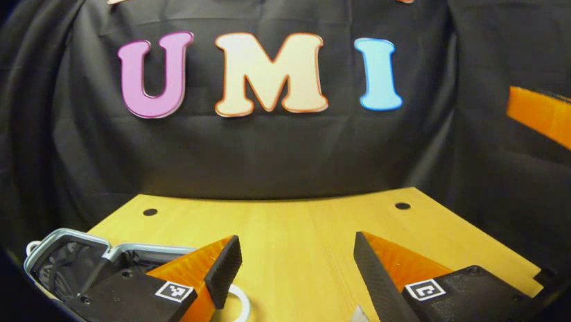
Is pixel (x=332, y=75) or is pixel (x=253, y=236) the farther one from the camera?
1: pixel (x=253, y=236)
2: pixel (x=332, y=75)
2
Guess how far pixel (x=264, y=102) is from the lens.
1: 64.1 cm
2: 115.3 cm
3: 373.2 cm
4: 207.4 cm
1
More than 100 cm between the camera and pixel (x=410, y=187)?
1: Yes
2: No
2
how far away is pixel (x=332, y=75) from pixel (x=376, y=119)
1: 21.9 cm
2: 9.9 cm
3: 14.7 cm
1
